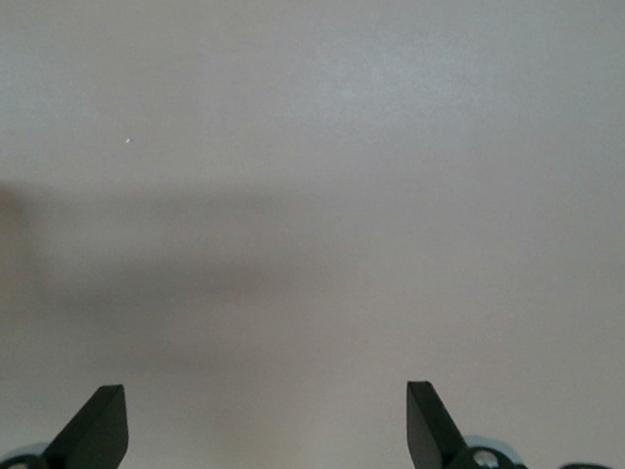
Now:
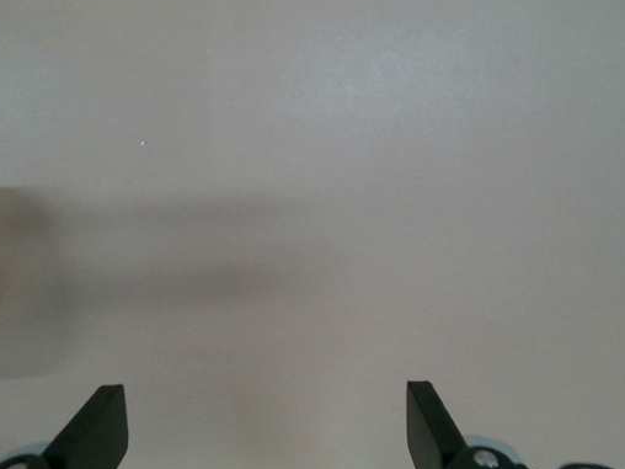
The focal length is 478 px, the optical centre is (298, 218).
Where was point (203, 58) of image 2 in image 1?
[195, 53]
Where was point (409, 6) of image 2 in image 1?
[414, 8]
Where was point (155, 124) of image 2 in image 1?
[142, 121]
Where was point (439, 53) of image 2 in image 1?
[445, 59]
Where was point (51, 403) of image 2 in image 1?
[22, 407]
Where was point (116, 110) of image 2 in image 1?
[101, 104]
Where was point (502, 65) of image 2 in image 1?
[511, 74]
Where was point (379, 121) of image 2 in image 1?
[378, 128]
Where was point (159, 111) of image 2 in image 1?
[146, 107]
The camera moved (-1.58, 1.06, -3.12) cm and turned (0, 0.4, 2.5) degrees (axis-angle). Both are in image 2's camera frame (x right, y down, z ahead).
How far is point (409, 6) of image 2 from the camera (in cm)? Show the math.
In image 1: (414, 8)
Lens distortion: small
Without the rotation = (414, 8) rotated by (0, -0.4, -2.5) degrees = (401, 4)
Parallax in x = 401 - 409 = -8 px, too small to triangulate
Depth by eye ≈ 55.1 cm
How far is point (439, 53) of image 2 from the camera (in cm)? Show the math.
In image 1: (445, 59)
Lens distortion: small
Without the rotation = (445, 59) rotated by (0, -0.4, -2.5) degrees = (434, 53)
Parallax in x = 434 - 439 = -5 px, too small to triangulate
Depth by eye ≈ 56.0 cm
